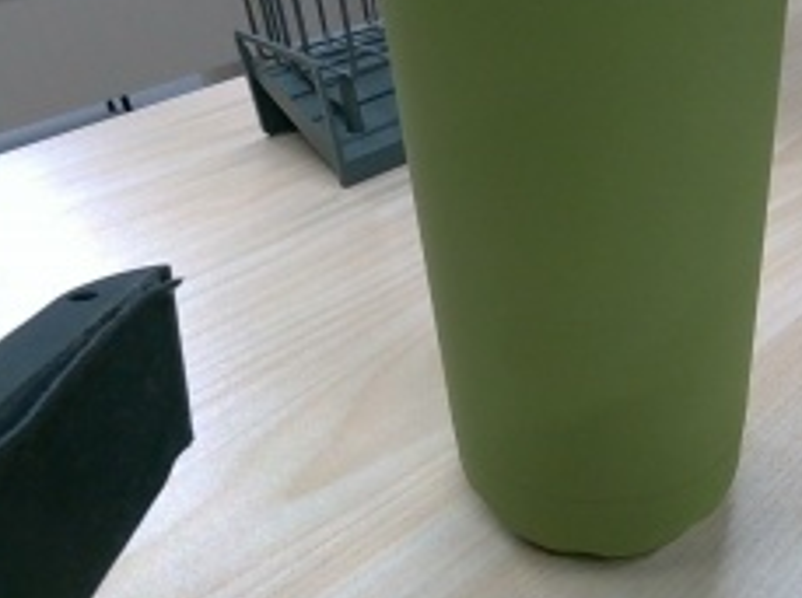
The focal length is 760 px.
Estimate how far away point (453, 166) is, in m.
0.129
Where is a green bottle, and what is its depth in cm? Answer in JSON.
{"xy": [583, 169], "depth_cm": 12.0}
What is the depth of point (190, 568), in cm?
18.4
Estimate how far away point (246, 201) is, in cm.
35.5
